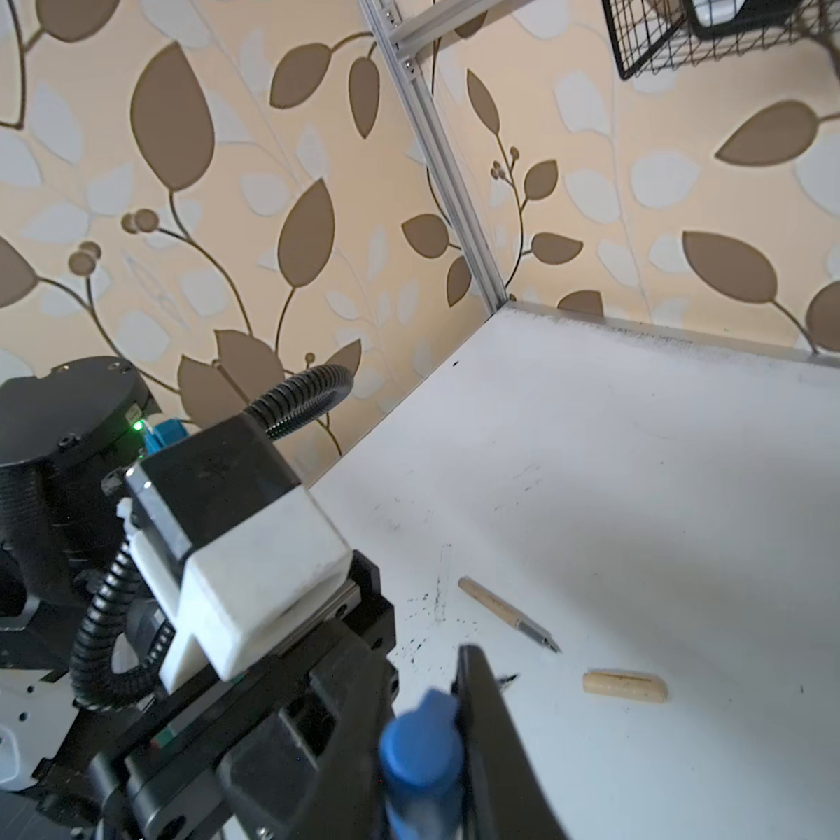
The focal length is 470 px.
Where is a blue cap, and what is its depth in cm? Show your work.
Location: (422, 742)
Opposite edges: (380, 742), (461, 742)
Span in the image = 461 − 380 = 81 px
True span ≈ 1.1 cm
Distance from the camera = focal length × true span / span in the image = 470 × 1.1 / 81 = 6.4 cm
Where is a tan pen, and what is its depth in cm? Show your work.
Location: (492, 602)
Opposite edges: (458, 580), (559, 648)
Span in the image = √((559 − 458)² + (648 − 580)²) = 122 px
True span ≈ 11.8 cm
Distance from the camera = focal length × true span / span in the image = 470 × 11.8 / 122 = 45.5 cm
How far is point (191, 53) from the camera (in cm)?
58.4
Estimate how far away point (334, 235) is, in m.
0.743
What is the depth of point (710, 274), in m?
0.555
